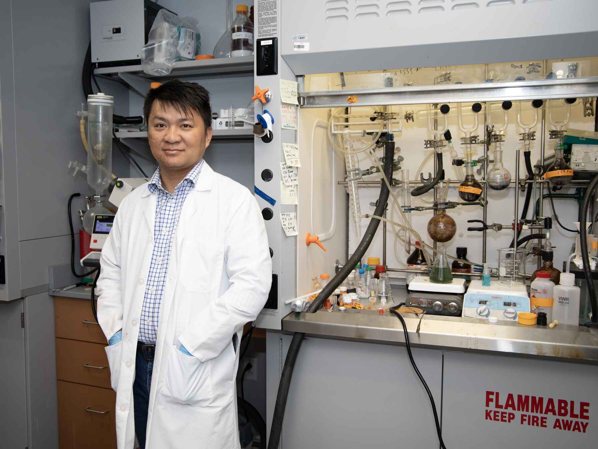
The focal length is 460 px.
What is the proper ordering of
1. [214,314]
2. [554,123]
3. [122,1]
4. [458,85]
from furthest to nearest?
[122,1]
[554,123]
[458,85]
[214,314]

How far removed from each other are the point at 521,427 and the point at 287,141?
1.31m

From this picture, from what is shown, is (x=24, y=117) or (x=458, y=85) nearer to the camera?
(x=458, y=85)

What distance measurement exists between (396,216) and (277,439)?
1211 millimetres

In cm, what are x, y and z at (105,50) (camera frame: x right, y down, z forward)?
(-105, -94, 251)

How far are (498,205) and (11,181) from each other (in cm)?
229

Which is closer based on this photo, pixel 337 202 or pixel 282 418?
pixel 282 418

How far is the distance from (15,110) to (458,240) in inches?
86.5

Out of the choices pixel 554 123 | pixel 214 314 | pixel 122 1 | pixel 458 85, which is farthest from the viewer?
pixel 122 1

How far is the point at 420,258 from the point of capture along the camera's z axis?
228 cm

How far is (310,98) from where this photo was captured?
6.08 feet

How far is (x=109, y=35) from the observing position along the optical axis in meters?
2.49

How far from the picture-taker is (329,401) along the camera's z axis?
180 cm

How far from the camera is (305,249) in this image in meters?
1.94

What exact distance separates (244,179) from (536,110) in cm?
155

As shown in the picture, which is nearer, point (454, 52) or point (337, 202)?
point (454, 52)

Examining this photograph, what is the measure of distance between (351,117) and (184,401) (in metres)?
1.46

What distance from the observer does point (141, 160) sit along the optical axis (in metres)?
2.93

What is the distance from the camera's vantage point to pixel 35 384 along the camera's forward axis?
2.25 meters

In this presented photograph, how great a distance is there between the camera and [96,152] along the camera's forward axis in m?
2.49

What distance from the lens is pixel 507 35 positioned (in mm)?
1472

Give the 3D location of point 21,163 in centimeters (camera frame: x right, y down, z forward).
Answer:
(-129, -29, 215)

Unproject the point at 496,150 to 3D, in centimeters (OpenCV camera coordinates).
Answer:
(90, -34, 214)
